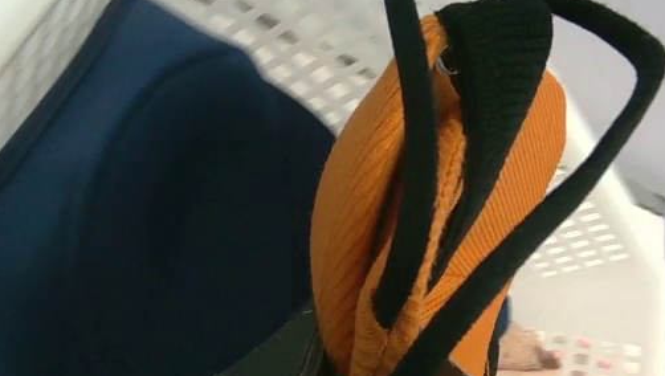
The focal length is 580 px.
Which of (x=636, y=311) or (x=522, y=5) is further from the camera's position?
(x=636, y=311)

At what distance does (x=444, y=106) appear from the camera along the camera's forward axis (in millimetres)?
91

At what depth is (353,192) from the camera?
8.5cm

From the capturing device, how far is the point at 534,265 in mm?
324

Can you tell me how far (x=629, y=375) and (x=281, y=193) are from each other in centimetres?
23.1

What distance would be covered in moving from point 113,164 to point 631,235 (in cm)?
26.1

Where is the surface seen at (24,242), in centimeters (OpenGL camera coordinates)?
(-6.7, -1.2, -13.1)

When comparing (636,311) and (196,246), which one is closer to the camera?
(196,246)

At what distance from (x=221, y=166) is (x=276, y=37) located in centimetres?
6.8

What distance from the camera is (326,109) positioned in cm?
25.3

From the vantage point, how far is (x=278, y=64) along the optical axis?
235 millimetres

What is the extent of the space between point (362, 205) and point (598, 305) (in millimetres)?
287

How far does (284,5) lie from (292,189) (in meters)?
0.066

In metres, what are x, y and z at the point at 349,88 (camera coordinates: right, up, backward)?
(0.007, 0.041, -0.242)

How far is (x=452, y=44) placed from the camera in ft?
0.319

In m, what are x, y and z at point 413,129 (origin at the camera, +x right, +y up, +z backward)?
(0.012, 0.008, -0.084)

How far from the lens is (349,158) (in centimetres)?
8.9

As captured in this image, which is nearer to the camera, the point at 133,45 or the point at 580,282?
the point at 133,45

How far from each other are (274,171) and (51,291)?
0.279 feet

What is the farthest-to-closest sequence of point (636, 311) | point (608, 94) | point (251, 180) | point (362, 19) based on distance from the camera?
1. point (608, 94)
2. point (636, 311)
3. point (362, 19)
4. point (251, 180)

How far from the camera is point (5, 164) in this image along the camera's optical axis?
130mm

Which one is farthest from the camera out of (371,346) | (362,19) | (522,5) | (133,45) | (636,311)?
(636,311)

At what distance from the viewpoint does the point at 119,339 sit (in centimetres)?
14.9
